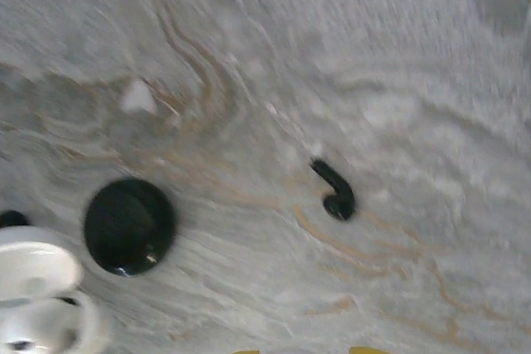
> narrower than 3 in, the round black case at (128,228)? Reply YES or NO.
YES
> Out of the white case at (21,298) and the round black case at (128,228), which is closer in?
the white case
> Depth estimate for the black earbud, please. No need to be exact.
roughly 7 in
